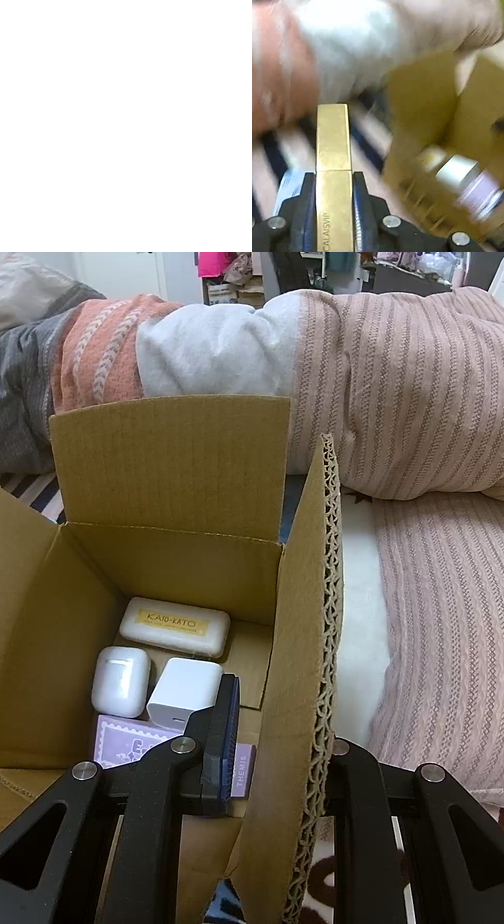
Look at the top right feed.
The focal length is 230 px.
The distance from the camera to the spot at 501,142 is 301 millimeters.
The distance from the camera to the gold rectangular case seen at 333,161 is 118 millimeters.
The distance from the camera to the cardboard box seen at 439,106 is 309 millimeters.
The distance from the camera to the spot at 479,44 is 528 millimeters.
